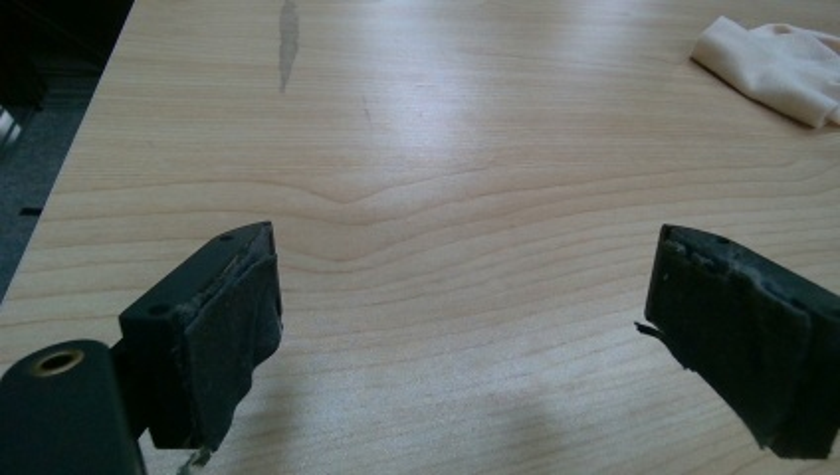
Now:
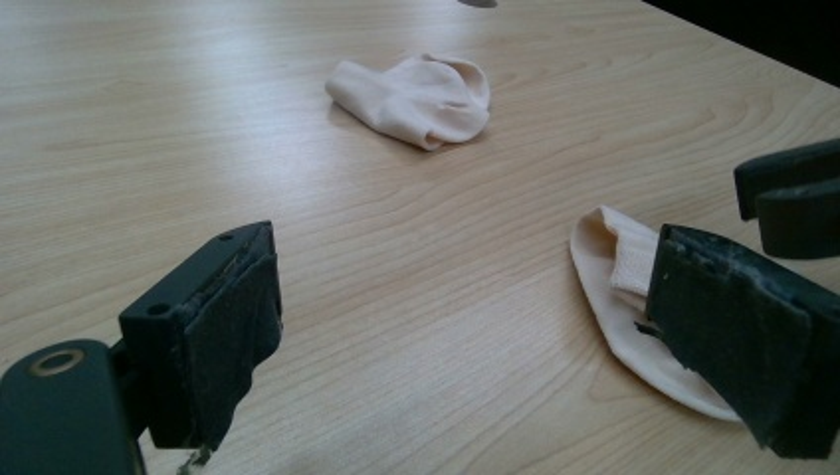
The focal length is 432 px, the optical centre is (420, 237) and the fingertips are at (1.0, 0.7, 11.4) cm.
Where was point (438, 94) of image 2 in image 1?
[823, 69]
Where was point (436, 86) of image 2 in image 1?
[812, 61]
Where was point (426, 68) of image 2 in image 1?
[804, 40]
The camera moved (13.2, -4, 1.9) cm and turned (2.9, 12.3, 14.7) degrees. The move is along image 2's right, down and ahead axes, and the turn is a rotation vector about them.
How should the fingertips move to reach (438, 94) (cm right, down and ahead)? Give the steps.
Same point in image 1: (823, 69)
Lens distortion: small
Without the rotation = (823, 69) rotated by (-2.9, -12.3, -14.7) degrees = (630, 45)
Disparity in x = 630 - 438 = 192 px
Pixels from centre = 630 - 420 = 210 px
Depth = (focal length · move right - pixels from centre · move ahead) / disparity = (432 · 13.2 - 210 · 1.9) / 192 = (5702.4 - 399) / 192 = 5303.4 / 192 = 27.6 cm
Right of the camera = (x - centre x) · depth / focal length = (438 - 420) · 27.6 / 432 = 1.2 cm
Down from the camera = (y - centre y) · depth / focal length = (94 - 237) · 27.6 / 432 = -9.1 cm
From the fingertips = (right, down, depth) - fingertips = (1.2, -9.1, 27.6) - (1.0, 0.7, 11.4) = (0.2, -9.8, 16.2) cm
Between the fingers? no
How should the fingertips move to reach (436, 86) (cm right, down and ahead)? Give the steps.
Same point in image 1: (812, 61)
Lens distortion: small
Without the rotation = (812, 61) rotated by (-2.9, -12.3, -14.7) degrees = (620, 40)
Disparity in x = 620 - 436 = 184 px
Pixels from centre = 620 - 420 = 200 px
Depth = (focal length · move right - pixels from centre · move ahead) / disparity = (432 · 13.2 - 200 · 1.9) / 184 = (5702.4 - 380) / 184 = 5322.4 / 184 = 28.9 cm
Right of the camera = (x - centre x) · depth / focal length = (436 - 420) · 28.9 / 432 = 1.1 cm
Down from the camera = (y - centre y) · depth / focal length = (86 - 237) · 28.9 / 432 = -10.1 cm
From the fingertips = (right, down, depth) - fingertips = (1.1, -10.1, 28.9) - (1.0, 0.7, 11.4) = (0.1, -10.8, 17.5) cm
Between the fingers? no
